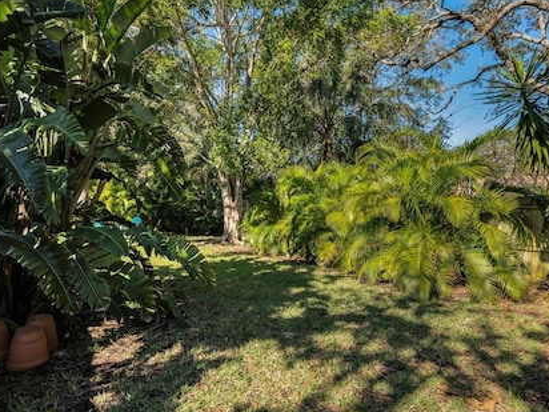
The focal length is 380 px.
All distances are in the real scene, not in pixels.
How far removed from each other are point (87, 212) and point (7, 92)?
1766 mm

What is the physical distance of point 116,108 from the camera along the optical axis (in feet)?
14.6

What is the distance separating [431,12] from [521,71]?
7.87 meters

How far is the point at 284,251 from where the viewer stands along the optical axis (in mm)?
10183

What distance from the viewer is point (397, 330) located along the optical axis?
4570 millimetres

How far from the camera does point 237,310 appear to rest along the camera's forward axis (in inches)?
216

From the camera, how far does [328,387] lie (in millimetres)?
3210

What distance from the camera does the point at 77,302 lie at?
3.25m

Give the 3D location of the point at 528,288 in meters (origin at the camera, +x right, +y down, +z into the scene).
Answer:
(4.10, 1.34, 6.06)

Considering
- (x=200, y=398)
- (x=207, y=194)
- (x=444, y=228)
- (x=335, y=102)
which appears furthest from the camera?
(x=207, y=194)

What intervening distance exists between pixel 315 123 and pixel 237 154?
380 cm

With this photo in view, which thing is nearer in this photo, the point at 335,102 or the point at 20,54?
the point at 20,54

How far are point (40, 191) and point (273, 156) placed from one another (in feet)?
28.1

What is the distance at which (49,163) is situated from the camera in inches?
173

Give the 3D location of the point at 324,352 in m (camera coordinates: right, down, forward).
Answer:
(0.52, 1.53, 3.93)

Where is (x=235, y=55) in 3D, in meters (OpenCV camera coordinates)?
(-1.30, -4.99, 12.91)

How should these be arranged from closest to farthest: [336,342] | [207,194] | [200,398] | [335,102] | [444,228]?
[200,398], [336,342], [444,228], [335,102], [207,194]

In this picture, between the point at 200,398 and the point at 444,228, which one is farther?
the point at 444,228

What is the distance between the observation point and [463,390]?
10.3ft

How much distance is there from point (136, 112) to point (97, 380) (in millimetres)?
2812

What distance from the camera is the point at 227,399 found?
3.04 meters

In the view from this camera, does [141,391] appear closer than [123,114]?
Yes

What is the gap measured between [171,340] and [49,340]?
120 cm
